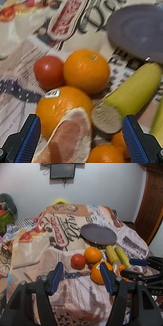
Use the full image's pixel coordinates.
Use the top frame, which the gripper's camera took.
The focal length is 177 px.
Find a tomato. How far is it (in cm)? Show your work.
Location: (48, 71)
Edge pixels: (35, 76), (63, 68)
Size in the image = sqrt((63 - 35)^2 + (76 - 68)^2) = 29 px
True size ≈ 4.2 cm
Depth = focal length * true size / size in the image = 177 * 4.2 / 29 = 25.6 cm
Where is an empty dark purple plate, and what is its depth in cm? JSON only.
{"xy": [157, 35], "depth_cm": 29.5}
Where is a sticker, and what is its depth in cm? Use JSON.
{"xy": [52, 93], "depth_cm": 18.6}
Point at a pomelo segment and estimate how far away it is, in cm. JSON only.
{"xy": [62, 157], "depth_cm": 14.6}
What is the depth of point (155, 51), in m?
0.265
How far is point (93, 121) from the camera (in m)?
0.177
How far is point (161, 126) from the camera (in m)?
0.159
